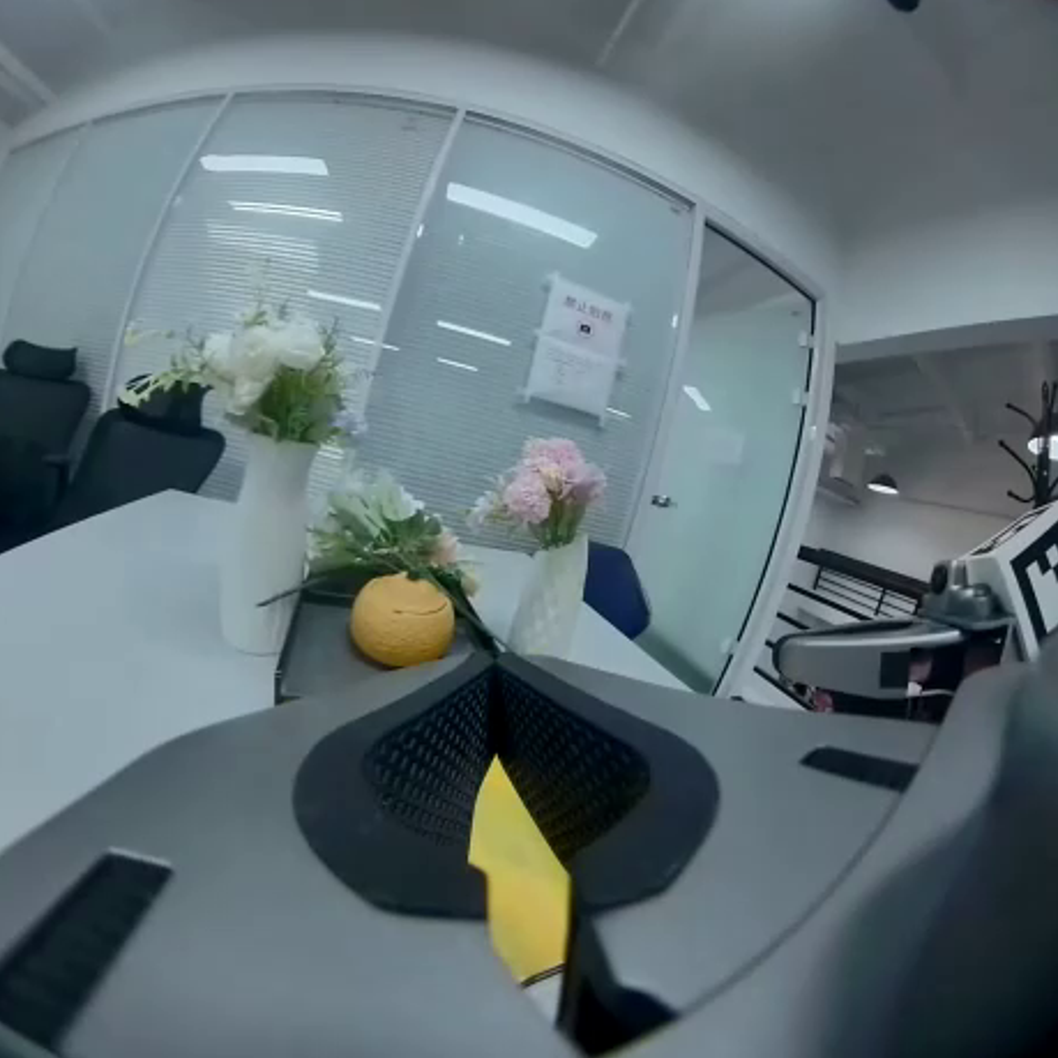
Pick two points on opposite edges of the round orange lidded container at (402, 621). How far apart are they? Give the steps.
Real span ~ 9.5 cm
Opposite edges: (349, 620), (455, 620)
Span in the image = 455 - 349 = 106 px
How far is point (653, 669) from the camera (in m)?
0.486
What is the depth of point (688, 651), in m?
1.687
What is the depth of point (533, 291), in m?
1.197
